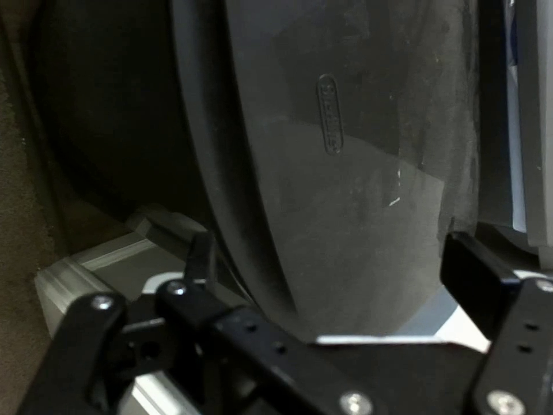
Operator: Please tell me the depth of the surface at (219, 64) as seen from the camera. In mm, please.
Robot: around 201 mm
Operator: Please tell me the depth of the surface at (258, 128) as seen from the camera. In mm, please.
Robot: around 213 mm
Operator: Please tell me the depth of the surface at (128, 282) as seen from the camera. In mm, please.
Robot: around 608 mm
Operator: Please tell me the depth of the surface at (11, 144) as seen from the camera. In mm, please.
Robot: around 631 mm
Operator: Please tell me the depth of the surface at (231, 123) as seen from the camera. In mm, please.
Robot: around 210 mm
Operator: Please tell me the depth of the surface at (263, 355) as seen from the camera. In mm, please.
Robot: around 83 mm
